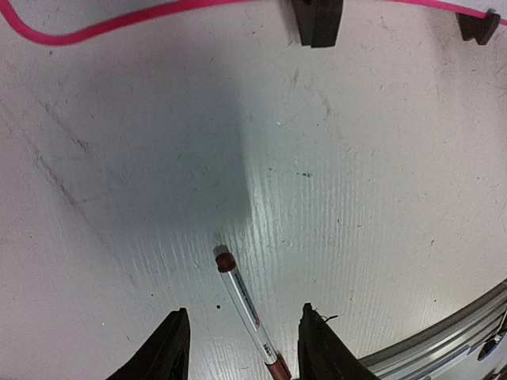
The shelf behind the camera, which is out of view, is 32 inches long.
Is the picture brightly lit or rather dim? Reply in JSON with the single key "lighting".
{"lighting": "rather dim"}
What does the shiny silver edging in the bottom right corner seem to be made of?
Metal, by the look of it
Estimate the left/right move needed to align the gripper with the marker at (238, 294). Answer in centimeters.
left: 0.6
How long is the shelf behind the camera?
32 inches
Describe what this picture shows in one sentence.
A slim clear tube with reddish-brown ends lies on a scuffed pale surface near two dark gripper fingers, with a pink cord running across the top.
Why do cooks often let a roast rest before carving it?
Resting helps the meat hold on to its juices when it is cut.
